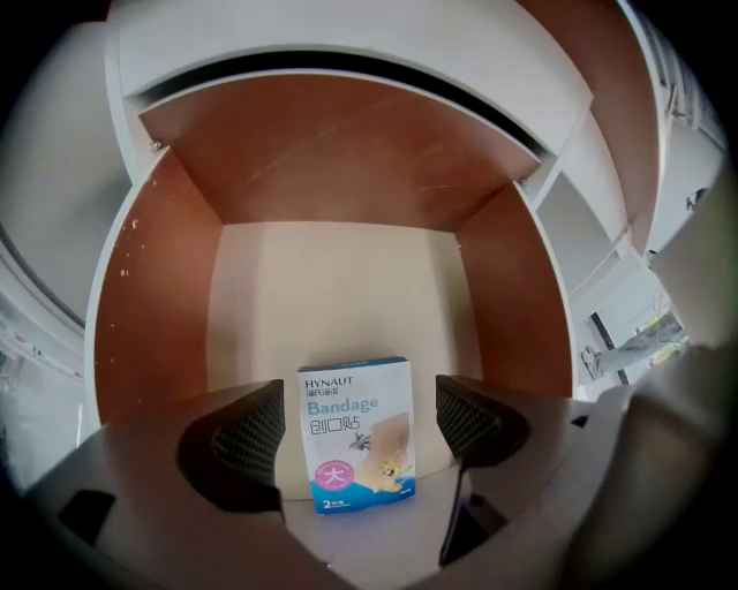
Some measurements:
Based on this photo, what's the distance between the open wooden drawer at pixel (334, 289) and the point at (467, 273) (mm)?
About 150 millimeters.

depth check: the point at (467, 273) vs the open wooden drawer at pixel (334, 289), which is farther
The point at (467, 273).

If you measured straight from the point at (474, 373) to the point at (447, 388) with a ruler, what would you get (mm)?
About 122 millimeters.

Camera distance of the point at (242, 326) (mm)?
About 127 millimeters.

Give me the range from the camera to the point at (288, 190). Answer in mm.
About 124 millimeters.

